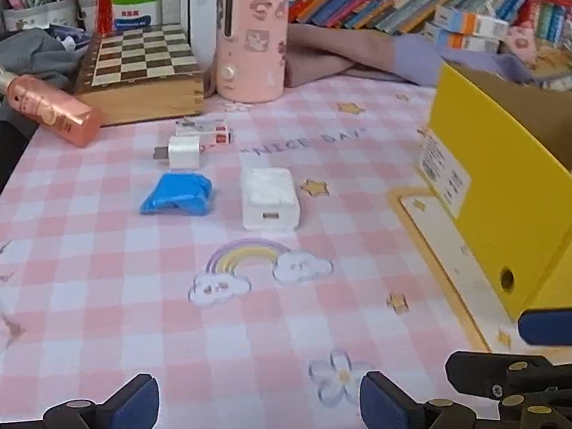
Would a person facing the camera see the rose-gold bottle at pixel [51, 109] to the left of the white power adapter?
no
A gripper sweeps horizontally across the image from the right edge to the left edge. Which does it pass first, the white power adapter or the rose-gold bottle at pixel [51, 109]?
the white power adapter
If this image were displayed mirrored, would the part of the yellow cardboard box at pixel [555, 212] show up on the left or right half?
left
If someone blew on the wooden chess box at pixel [141, 73] from the side facing the middle of the photo, which way would it drift in the image, right or left?
left
